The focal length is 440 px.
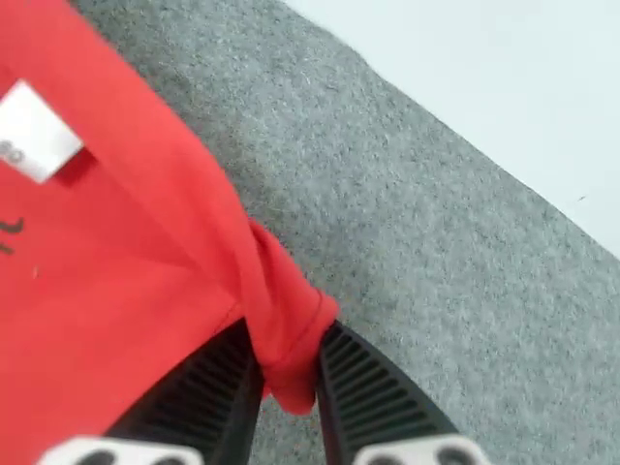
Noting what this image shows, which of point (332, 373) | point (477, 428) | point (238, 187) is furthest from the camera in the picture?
point (477, 428)

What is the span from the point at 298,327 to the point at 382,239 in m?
0.16

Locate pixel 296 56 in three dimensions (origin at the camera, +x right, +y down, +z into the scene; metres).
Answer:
(-0.013, -0.107, 0.267)

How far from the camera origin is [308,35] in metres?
0.28

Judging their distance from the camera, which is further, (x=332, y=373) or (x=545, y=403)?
(x=545, y=403)

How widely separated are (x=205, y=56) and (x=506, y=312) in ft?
0.82

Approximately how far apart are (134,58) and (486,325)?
0.26 m

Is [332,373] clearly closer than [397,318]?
Yes

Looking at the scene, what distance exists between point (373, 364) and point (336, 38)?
244mm

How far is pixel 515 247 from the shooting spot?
1.066ft

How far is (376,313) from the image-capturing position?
9.86 inches

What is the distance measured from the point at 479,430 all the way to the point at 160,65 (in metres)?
0.28

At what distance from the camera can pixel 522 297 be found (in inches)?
12.42

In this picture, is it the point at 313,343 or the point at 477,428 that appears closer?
the point at 313,343

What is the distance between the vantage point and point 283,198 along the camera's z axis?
9.38 inches

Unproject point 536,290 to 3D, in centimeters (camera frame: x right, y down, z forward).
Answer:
(16.1, 4.2, 32.6)

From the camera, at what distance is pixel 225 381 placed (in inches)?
3.81

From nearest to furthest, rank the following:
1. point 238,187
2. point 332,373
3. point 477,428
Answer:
point 332,373, point 238,187, point 477,428

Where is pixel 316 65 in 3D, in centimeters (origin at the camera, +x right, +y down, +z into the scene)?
(-0.2, -10.4, 27.3)

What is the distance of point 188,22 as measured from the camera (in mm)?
235

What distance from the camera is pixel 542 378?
1.006 ft

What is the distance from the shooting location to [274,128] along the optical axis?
0.808 ft
